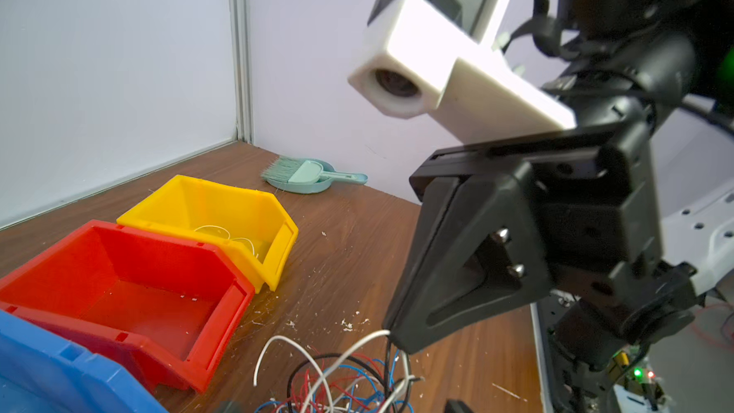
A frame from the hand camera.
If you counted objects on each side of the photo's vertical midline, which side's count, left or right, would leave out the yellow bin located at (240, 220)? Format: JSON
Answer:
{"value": "right"}
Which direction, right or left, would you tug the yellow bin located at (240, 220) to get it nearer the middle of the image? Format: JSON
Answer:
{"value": "right"}
